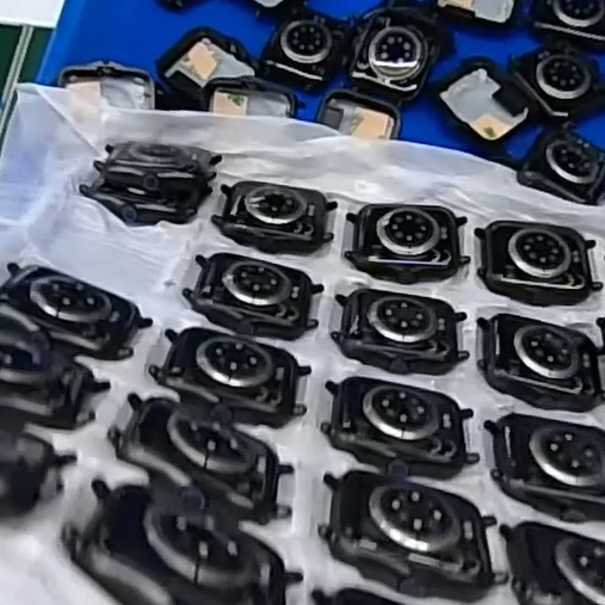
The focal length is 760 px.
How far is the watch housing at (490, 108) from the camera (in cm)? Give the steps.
Edge pixels: (457, 72), (514, 131)
Physical span ≈ 3.8 cm
Span in the image = √((514 - 457)² + (131 - 72)²) = 82 px
Distance = focal length · physical span / span in the image = 760 · 3.8 / 82 = 35.2 cm
